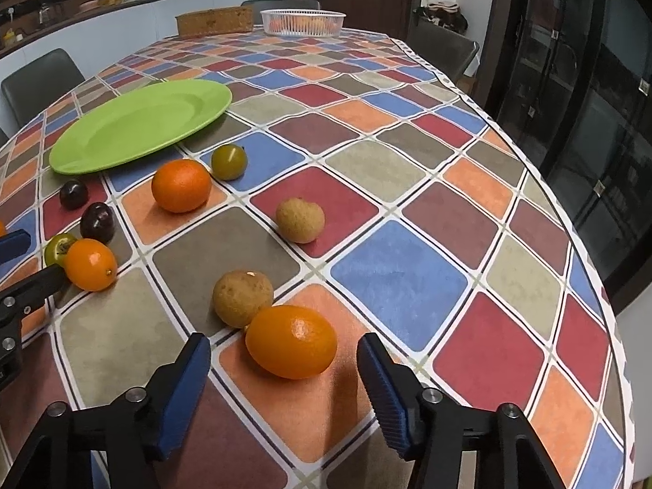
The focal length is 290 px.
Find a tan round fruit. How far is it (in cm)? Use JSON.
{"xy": [242, 297], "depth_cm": 12.6}
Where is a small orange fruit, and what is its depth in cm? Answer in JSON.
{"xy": [291, 341], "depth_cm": 11.1}
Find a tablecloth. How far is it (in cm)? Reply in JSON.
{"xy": [397, 273], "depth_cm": 16.2}
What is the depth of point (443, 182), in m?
0.219
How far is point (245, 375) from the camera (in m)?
0.127
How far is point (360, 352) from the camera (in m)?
0.114
